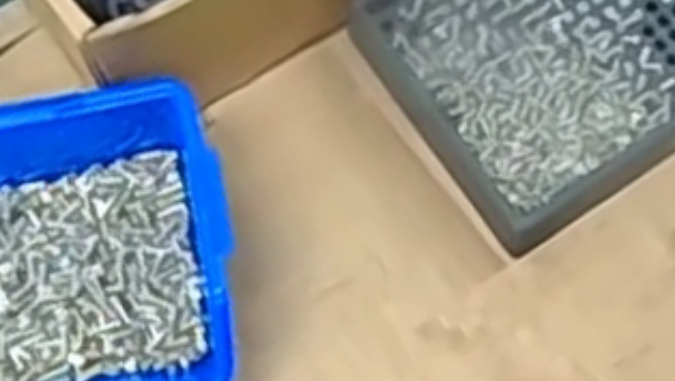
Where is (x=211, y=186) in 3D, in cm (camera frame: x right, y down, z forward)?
(-3.3, -0.1, 36.2)

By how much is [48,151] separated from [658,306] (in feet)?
0.605

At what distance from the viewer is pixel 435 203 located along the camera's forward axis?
0.405m

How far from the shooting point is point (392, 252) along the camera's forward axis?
0.402m

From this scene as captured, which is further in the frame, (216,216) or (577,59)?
(577,59)

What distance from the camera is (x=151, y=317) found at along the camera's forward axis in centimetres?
38.0

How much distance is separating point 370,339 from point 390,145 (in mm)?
60

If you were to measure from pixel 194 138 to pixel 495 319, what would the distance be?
10.2 cm

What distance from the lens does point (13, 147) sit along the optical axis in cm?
40.2

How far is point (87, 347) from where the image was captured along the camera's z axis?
38.1cm

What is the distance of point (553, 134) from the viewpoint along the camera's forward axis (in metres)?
0.391

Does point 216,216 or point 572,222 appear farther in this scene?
point 572,222

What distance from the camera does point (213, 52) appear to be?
41.2 cm

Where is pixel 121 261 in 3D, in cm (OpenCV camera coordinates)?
(-6.0, 2.0, 38.5)

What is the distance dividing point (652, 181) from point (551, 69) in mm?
46

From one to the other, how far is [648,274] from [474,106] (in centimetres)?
7.2

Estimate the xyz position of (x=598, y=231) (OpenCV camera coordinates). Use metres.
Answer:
(0.078, 0.012, 0.399)

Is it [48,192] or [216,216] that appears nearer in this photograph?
[216,216]

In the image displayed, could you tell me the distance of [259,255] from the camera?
0.404 metres

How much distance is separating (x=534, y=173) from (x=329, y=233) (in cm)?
6.4

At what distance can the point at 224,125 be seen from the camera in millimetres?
416
